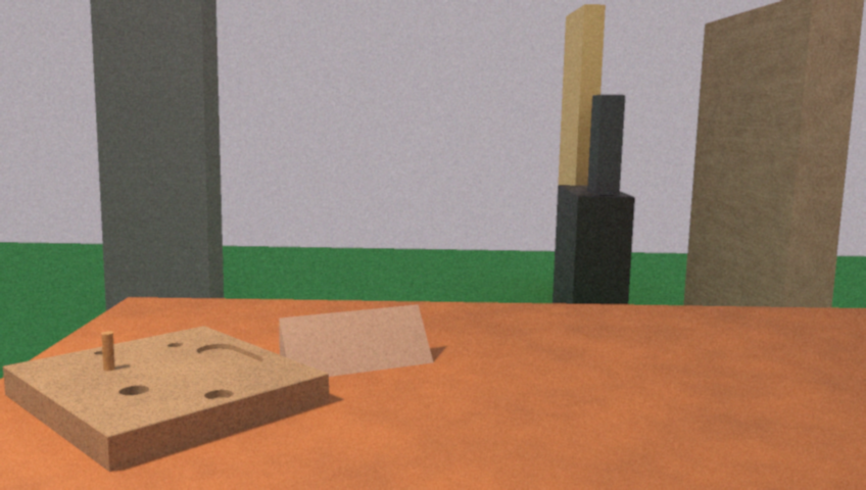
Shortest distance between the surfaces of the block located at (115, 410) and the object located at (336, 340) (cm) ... 0.6
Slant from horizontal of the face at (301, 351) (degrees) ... 53
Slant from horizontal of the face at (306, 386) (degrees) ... 89
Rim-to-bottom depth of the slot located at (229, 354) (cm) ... 0.4
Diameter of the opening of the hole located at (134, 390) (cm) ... 1.8
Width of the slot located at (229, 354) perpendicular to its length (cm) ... 2.9
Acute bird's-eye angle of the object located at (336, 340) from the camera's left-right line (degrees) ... 26
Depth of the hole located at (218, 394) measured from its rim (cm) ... 0.5
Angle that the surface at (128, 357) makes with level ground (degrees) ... 0
